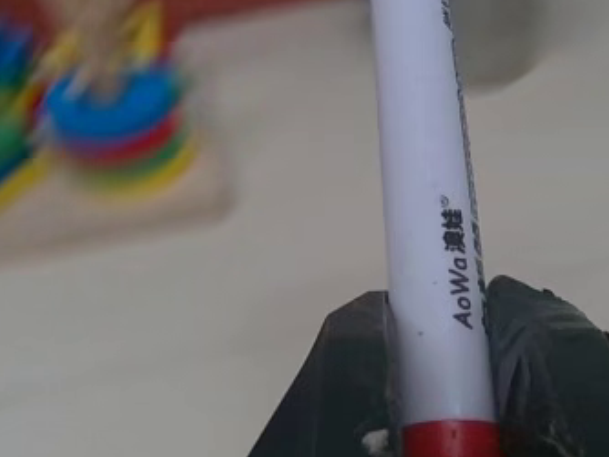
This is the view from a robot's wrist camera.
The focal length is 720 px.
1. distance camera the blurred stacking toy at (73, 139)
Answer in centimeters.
30.3 centimetres.
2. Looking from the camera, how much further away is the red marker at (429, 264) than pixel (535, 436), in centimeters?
2.6 centimetres.
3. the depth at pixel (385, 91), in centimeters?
11.2 centimetres.
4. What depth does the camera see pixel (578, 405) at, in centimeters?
6.5 centimetres.
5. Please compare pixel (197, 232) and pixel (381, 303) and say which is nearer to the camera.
Pixel (381, 303).
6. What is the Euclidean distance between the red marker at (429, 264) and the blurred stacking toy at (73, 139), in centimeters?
24.0 centimetres.
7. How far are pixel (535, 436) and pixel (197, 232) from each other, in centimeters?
26.7 centimetres.
